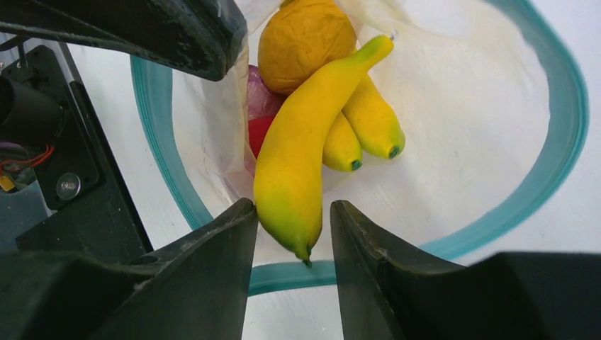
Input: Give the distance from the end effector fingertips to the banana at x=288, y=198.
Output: About 2.1 cm.
